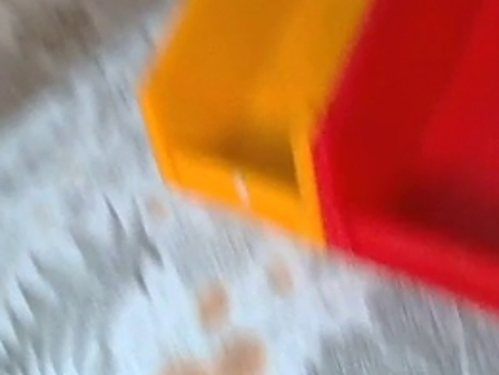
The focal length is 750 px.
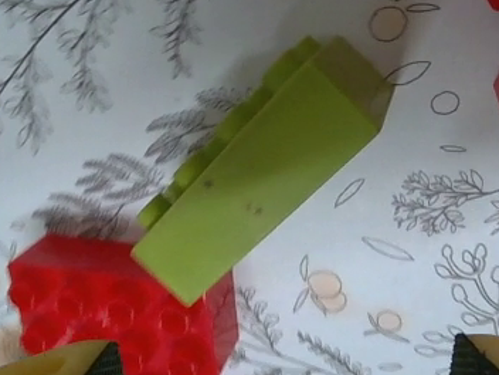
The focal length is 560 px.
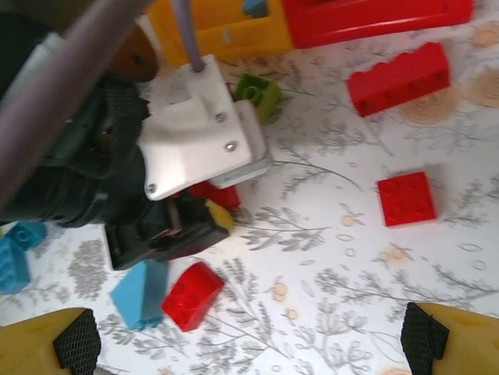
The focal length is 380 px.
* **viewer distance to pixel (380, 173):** 27.0 cm.
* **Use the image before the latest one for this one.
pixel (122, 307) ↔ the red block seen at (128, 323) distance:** 0.5 cm.
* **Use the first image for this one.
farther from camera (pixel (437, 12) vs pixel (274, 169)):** Pixel (274, 169).
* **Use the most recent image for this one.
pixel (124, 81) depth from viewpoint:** 13.8 cm.
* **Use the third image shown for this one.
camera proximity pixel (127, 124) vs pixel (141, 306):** Pixel (127, 124).
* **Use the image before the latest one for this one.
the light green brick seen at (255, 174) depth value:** 11.3 cm.
